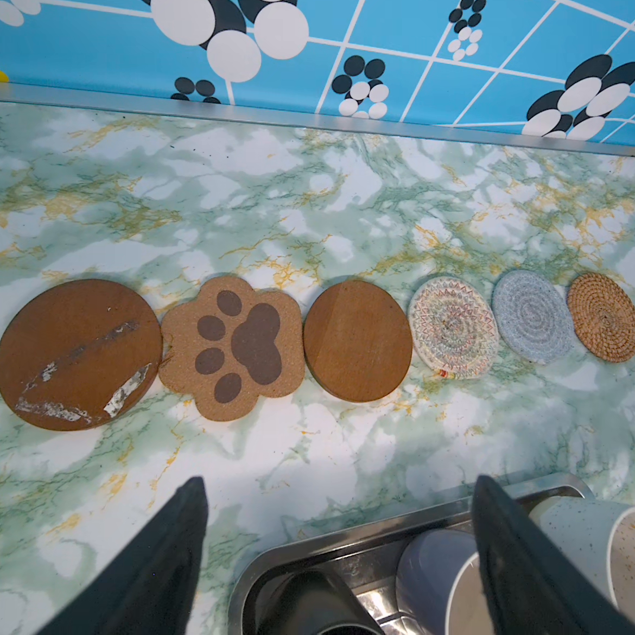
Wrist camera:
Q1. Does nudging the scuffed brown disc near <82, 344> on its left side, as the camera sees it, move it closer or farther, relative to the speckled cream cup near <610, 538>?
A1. closer

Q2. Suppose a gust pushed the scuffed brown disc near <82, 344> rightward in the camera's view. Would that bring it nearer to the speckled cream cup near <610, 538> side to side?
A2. yes

